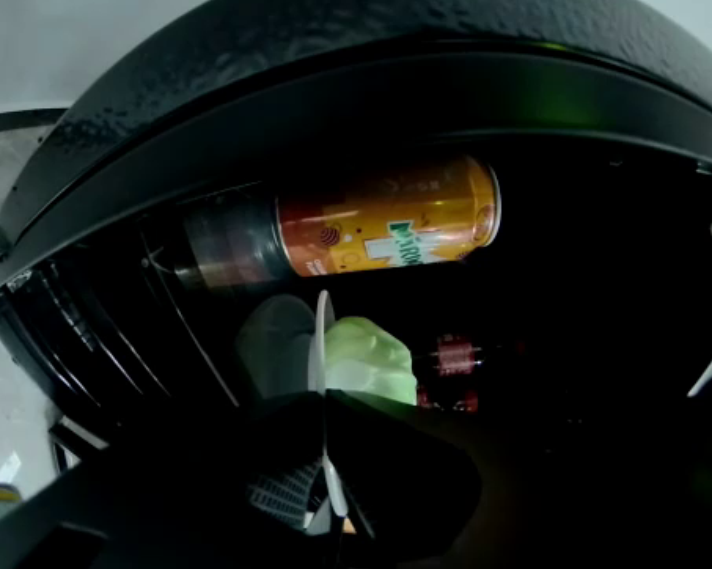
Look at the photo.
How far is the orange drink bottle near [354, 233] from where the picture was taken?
13 centimeters
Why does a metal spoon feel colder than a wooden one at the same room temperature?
Metal conducts heat away from your hand faster than wood does.
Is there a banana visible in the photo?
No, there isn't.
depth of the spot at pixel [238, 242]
13 centimeters
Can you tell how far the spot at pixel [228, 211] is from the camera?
13 centimeters
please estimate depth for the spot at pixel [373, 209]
12 centimeters
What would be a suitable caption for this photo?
A gripper reaches into a dark, curved-edged container holding a drink can and other items.
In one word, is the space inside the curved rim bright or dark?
Dark
